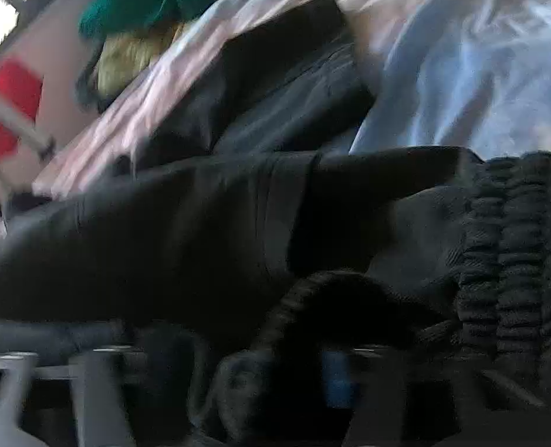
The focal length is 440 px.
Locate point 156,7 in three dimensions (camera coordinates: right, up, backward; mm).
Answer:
(-383, 721, -1303)

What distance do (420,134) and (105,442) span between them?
209mm

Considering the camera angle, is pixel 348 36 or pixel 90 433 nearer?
pixel 90 433

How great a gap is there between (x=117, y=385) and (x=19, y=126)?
1.22 meters

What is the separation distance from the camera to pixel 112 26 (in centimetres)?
134.4

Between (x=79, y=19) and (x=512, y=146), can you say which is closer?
(x=512, y=146)

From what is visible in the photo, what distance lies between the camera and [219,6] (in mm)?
528

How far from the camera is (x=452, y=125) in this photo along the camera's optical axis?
21.0 cm

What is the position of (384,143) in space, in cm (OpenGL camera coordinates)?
(6.1, 4.4, -23.7)

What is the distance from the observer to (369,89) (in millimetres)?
269

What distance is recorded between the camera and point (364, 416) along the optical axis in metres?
0.07

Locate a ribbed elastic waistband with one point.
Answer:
[526, 239]

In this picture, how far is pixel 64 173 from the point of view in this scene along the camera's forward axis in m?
0.49

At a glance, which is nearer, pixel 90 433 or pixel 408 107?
pixel 90 433

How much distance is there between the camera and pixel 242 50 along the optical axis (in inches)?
14.63

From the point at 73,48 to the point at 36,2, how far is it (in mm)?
284

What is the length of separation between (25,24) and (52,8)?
142 mm

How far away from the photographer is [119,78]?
1304mm
